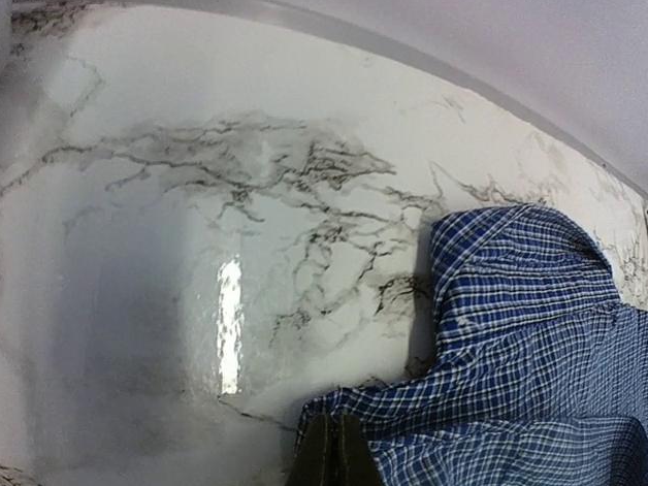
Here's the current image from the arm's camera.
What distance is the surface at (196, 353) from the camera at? About 0.100 m
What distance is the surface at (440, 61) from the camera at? About 0.191 m
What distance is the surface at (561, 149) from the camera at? About 0.222 m
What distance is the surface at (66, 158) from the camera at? About 0.093 m
